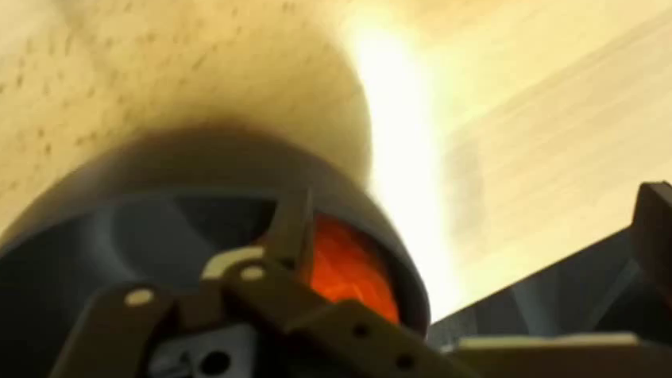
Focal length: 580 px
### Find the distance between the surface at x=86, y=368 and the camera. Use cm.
About 8.9 cm

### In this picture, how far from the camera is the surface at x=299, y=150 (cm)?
About 21.9 cm

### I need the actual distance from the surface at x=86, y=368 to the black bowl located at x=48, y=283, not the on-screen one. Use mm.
About 186 mm

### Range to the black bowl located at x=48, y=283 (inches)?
About 10.0 in

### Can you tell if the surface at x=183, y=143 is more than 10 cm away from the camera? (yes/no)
Yes

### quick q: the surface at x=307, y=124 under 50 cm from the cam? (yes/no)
Yes

